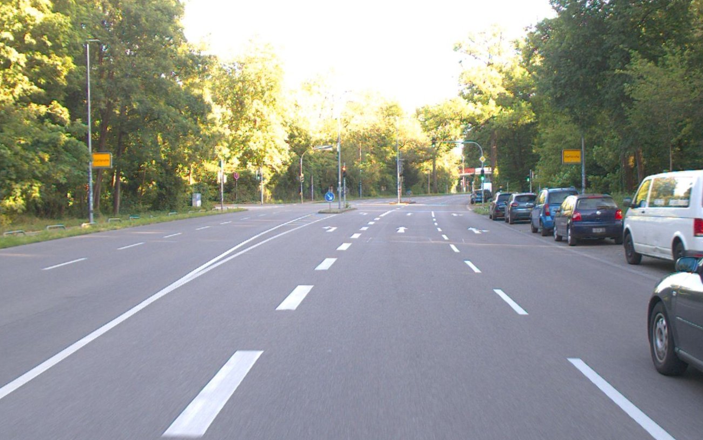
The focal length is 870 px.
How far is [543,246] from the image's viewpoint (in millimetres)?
24927

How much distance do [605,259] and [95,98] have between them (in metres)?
31.6

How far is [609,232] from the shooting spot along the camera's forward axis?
25.6m

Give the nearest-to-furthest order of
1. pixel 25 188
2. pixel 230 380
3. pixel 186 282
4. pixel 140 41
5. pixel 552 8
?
pixel 230 380 < pixel 186 282 < pixel 25 188 < pixel 552 8 < pixel 140 41

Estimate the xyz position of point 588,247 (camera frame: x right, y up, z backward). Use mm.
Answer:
(6743, -741, -24604)

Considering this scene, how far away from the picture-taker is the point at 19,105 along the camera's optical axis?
4225 cm

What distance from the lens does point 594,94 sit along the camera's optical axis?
41297 mm

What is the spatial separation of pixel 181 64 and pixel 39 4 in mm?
17248

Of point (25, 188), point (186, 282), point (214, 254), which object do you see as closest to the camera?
point (186, 282)

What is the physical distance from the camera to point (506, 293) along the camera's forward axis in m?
13.4

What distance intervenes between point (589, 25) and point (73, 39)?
22794 mm

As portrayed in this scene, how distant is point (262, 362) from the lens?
7.98 m

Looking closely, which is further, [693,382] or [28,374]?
[28,374]

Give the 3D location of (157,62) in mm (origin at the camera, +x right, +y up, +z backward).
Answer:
(-10418, 8098, -47345)

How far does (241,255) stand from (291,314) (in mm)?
10147

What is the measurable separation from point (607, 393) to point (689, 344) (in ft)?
2.88

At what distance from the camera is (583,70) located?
132 ft

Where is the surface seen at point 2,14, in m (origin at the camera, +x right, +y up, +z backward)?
(-13.78, 7.72, -34.91)

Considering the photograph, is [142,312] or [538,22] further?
[538,22]

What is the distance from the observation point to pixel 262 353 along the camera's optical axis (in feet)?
27.9

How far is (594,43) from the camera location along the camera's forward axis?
135 ft

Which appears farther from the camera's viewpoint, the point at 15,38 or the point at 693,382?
the point at 15,38

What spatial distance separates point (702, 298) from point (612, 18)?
34.2 meters
